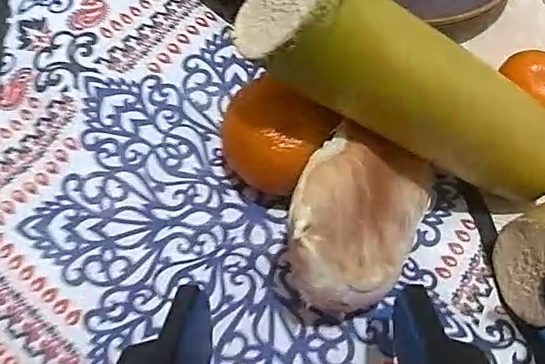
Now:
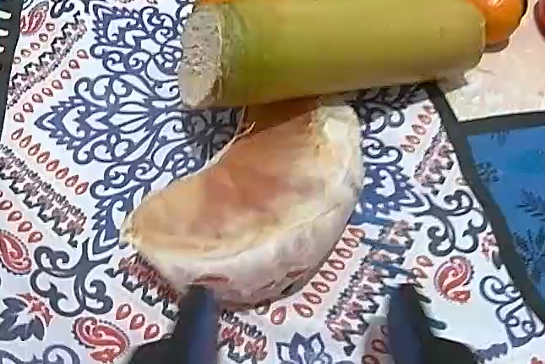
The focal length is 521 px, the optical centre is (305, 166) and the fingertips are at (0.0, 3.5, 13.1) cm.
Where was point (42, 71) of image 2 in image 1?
[25, 160]
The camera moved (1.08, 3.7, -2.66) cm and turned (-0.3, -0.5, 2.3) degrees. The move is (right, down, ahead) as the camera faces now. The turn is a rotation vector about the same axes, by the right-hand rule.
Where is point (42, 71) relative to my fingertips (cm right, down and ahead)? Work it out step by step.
Same point in image 1: (25, 160)
Lens distortion: too large to triangulate
Depth by eye ~ 17.9 cm
Right of the camera ~ -10.1 cm
Down from the camera ~ -3.6 cm
Offset = (right, down, depth) - fingertips = (-10.1, -3.6, 17.9) - (0.0, 3.5, 13.1) = (-10.1, -7.1, 4.8) cm
Would the fingertips close on that exact spot? no
